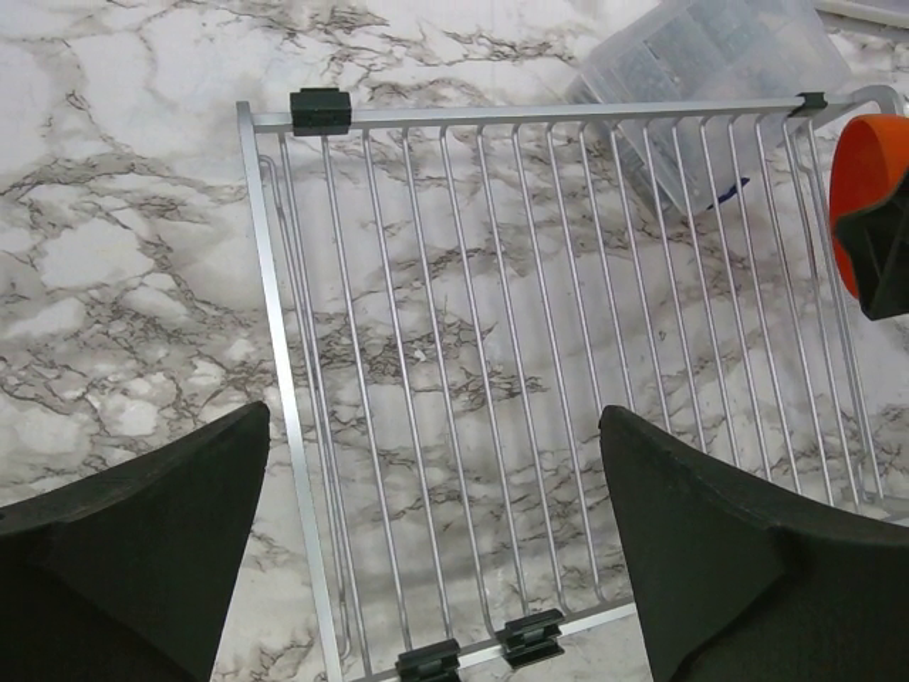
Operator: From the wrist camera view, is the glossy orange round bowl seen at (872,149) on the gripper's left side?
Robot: no
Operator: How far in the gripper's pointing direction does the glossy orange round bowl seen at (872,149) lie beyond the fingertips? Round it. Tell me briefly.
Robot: Close to 8 inches.
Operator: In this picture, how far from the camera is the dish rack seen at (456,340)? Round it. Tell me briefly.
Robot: Depth: 15 inches.
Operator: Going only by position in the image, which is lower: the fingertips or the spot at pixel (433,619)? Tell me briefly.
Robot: The spot at pixel (433,619) is lower in the image.
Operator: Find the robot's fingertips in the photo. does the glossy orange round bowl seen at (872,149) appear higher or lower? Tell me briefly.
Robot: In the photo, the glossy orange round bowl seen at (872,149) appears higher than the robot's fingertips.
